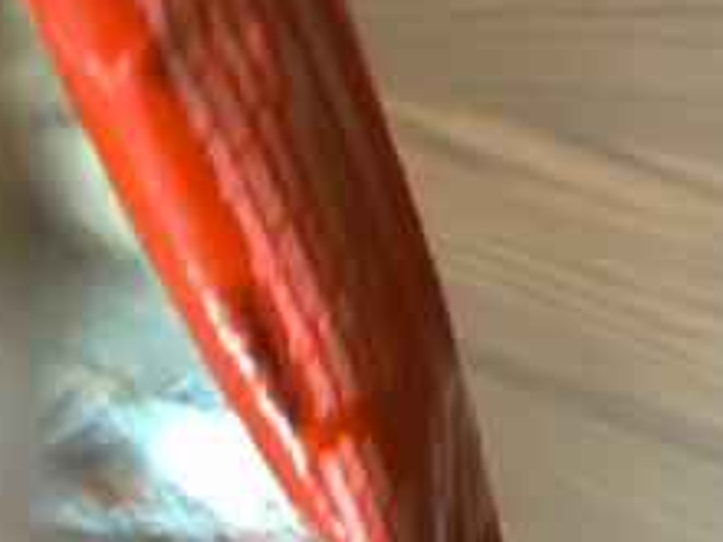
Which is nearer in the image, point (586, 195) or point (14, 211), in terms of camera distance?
point (586, 195)

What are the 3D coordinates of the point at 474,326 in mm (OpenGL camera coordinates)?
(36, -17, -331)

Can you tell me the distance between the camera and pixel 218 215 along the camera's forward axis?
2.83 inches

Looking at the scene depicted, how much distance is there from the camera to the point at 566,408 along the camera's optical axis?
314 mm

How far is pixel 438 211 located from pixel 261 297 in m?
0.257

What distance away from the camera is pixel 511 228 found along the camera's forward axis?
12.21 inches

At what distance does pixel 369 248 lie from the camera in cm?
7.5

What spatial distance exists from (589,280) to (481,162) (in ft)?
0.156

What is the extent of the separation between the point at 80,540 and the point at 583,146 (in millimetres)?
375

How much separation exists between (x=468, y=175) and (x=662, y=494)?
10.8 cm

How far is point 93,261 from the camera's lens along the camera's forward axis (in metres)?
0.475

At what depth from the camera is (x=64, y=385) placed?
520mm

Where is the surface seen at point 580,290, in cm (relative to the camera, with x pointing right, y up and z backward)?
(6.2, -0.5, -29.9)

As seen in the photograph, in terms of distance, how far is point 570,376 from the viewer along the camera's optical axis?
1.017ft

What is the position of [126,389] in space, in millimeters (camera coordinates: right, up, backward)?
(-102, -52, -480)

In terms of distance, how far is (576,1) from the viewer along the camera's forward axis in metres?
0.275

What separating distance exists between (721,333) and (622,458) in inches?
2.09

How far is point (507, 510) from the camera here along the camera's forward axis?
0.341 m

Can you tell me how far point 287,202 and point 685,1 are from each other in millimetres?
209
